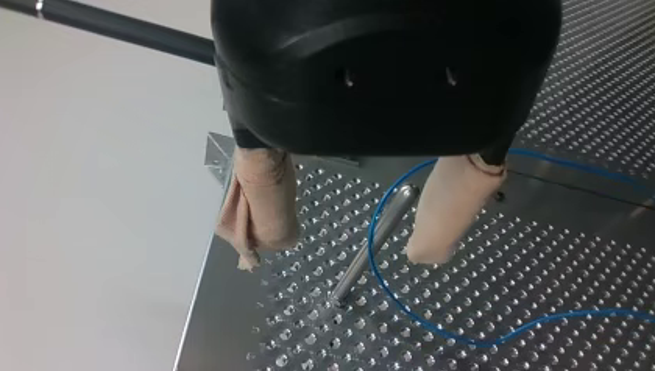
<question>How far is the slanting metal post at (379, 233) from me, looking through this camera (m)? Leave out the unit.</question>
<answer>0.311</answer>
<question>How far is the surface at (152, 111) from me, looking through this camera (m)? Leave out the unit.</question>
<answer>0.523</answer>
<question>How far is the surface at (50, 41) from me, looking through this camera (m)? Leave out the unit.</question>
<answer>0.532</answer>
<question>How far is the surface at (217, 335) from me, looking through this camera (m)? Leave out the unit.</question>
<answer>0.350</answer>
